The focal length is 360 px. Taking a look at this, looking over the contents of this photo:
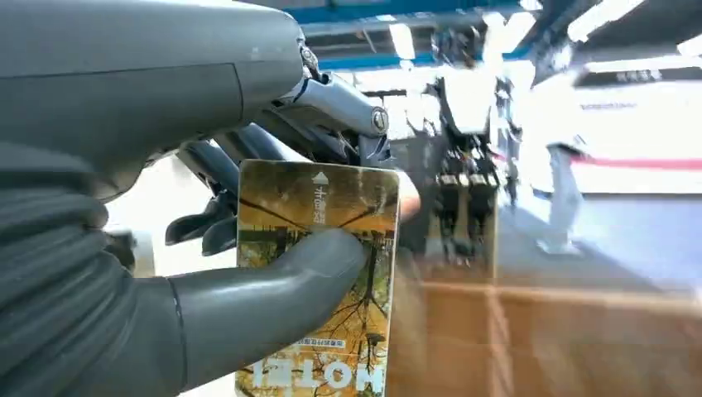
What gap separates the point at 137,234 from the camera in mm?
633

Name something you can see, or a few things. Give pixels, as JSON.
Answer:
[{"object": "card", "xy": [333, 203]}]

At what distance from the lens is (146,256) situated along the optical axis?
2.046 feet
